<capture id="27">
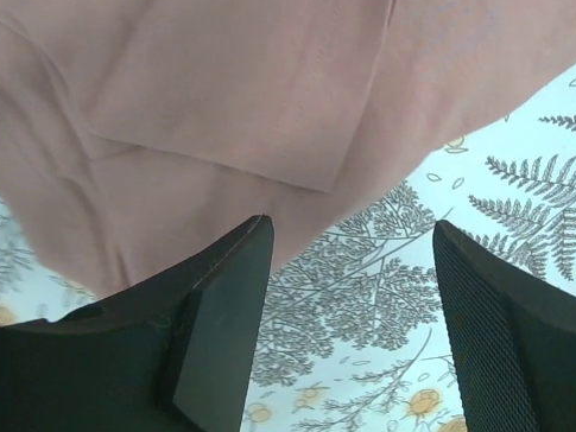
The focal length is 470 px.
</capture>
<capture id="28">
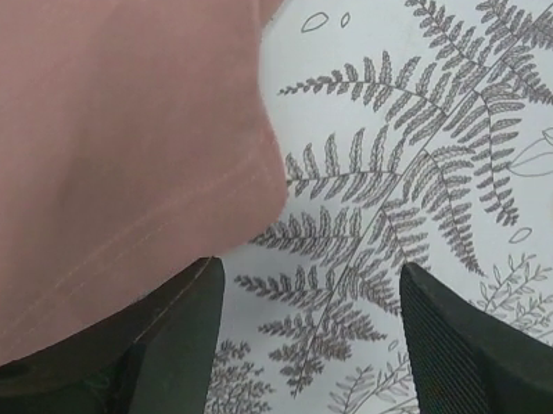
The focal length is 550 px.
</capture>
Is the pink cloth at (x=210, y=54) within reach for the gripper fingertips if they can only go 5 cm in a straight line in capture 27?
no

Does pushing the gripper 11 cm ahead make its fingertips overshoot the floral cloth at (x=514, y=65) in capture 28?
yes

